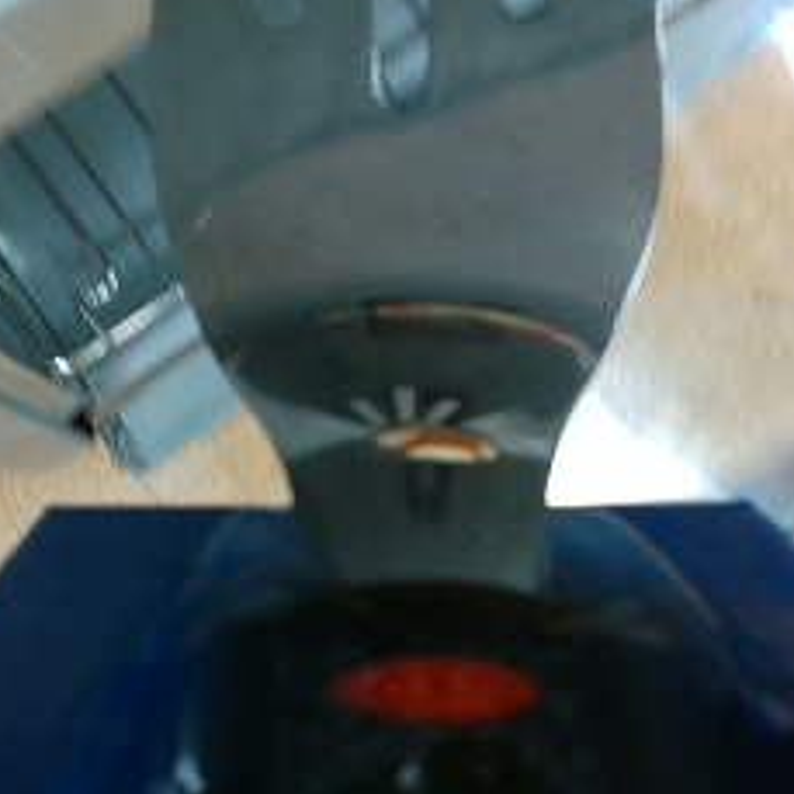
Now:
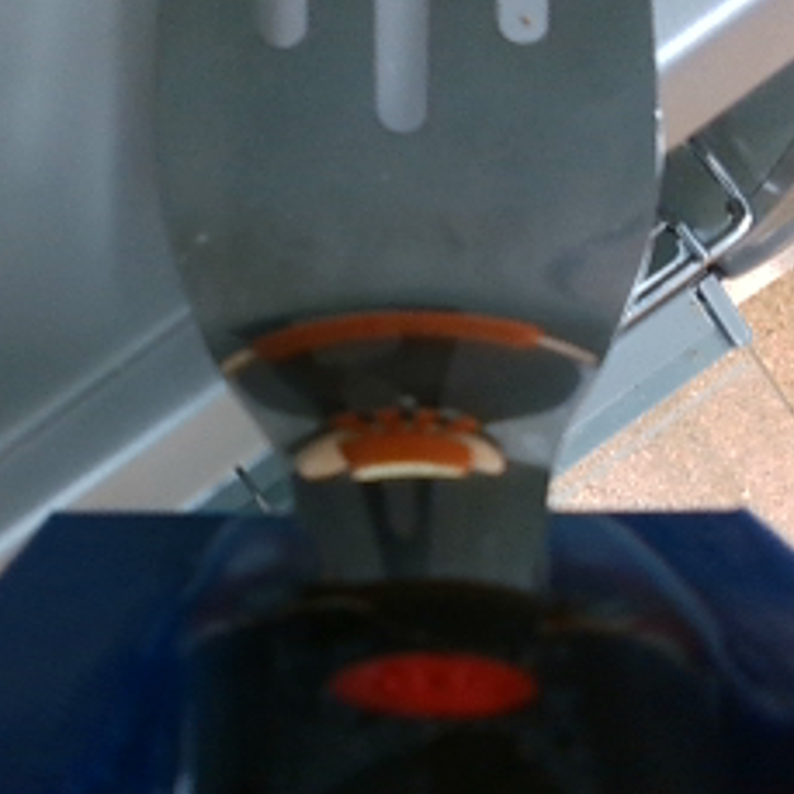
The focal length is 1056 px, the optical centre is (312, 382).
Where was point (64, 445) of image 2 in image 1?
out of view
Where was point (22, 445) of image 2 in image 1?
out of view
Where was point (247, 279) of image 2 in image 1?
moved
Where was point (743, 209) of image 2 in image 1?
out of view
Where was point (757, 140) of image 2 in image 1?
out of view
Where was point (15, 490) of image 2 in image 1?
out of view
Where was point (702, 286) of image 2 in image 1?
out of view
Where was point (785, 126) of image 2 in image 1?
out of view
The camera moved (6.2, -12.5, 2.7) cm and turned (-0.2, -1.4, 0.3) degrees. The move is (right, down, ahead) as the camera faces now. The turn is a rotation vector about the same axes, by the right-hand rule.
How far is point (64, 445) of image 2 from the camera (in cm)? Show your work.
Same point in image 1: out of view, so can't triangulate
Depth by eye ≈ 12.1 cm
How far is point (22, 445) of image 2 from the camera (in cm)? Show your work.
Same point in image 1: out of view, so can't triangulate
Depth by eye ≈ 12.1 cm
